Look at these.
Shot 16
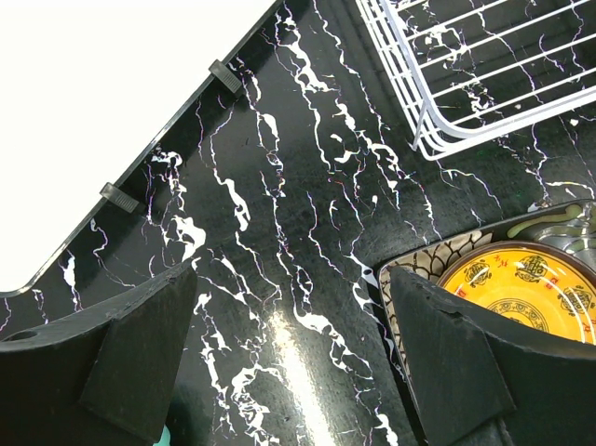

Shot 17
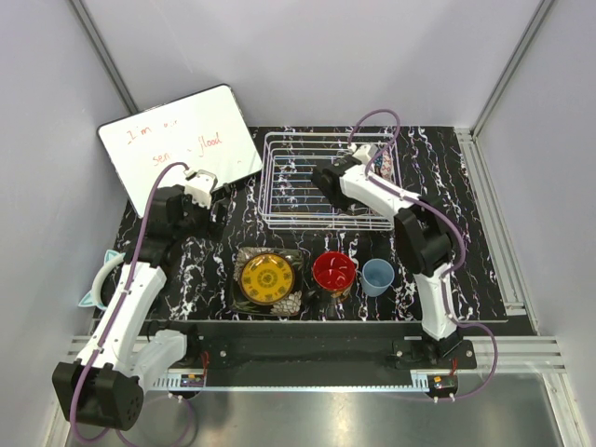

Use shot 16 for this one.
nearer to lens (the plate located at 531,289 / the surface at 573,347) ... the surface at 573,347
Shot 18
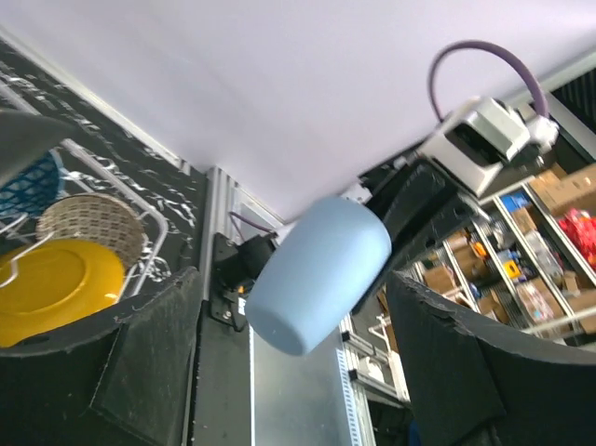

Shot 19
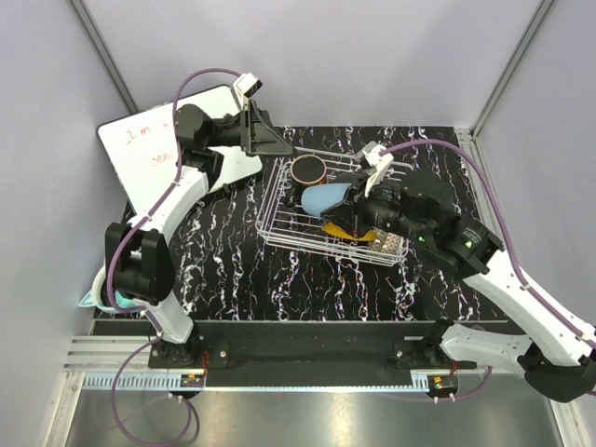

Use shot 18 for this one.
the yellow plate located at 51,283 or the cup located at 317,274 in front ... the cup
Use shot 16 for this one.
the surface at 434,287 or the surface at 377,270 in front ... the surface at 434,287
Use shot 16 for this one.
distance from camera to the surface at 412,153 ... 330mm
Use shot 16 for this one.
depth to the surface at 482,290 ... 293mm
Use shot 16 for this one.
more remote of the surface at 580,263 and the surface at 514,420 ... the surface at 580,263
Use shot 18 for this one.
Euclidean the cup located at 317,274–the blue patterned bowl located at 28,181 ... 380mm
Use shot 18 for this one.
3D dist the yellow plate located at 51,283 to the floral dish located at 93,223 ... 100mm
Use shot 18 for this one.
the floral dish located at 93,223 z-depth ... 436mm
